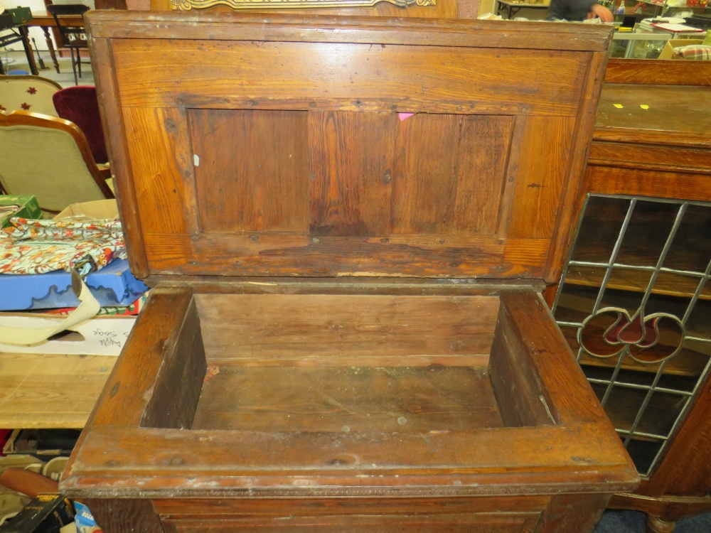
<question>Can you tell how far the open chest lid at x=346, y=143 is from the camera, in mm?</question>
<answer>Estimated at 1124 mm.</answer>
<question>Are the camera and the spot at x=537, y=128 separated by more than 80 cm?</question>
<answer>yes</answer>
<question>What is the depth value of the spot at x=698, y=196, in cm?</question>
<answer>Roughly 120.2 cm from the viewpoint.</answer>
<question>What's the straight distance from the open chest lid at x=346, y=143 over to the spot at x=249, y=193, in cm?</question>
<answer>It's about 19.0 cm.</answer>
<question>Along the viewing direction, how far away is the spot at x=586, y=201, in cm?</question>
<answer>I'd estimate 123.6 cm.</answer>
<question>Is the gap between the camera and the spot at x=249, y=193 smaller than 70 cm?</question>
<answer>no</answer>
